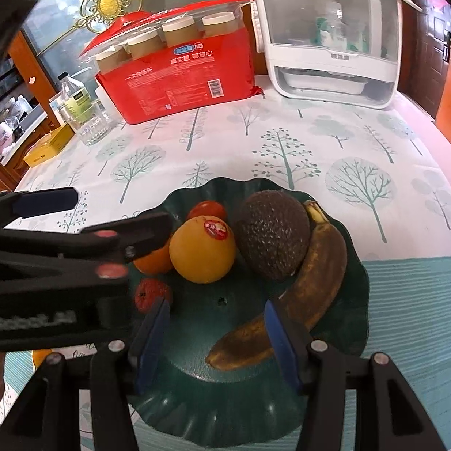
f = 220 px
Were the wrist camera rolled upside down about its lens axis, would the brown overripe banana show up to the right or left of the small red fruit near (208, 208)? Left
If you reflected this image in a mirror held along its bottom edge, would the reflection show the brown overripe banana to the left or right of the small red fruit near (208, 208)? Right
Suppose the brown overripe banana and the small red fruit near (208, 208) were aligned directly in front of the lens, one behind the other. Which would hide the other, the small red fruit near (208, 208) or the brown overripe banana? The brown overripe banana
